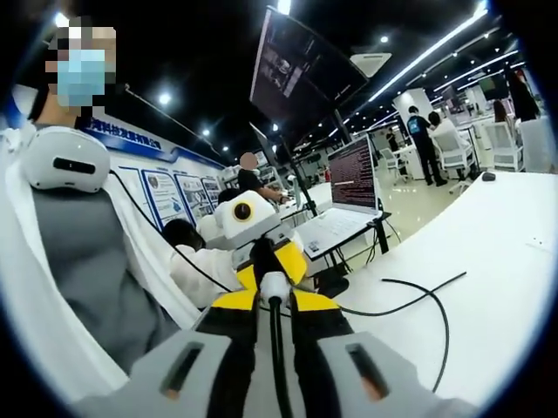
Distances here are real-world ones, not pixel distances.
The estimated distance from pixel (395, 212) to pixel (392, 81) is 3.64 m.
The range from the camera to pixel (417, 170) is 3.19 m.
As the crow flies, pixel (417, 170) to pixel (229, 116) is 4.10 m.
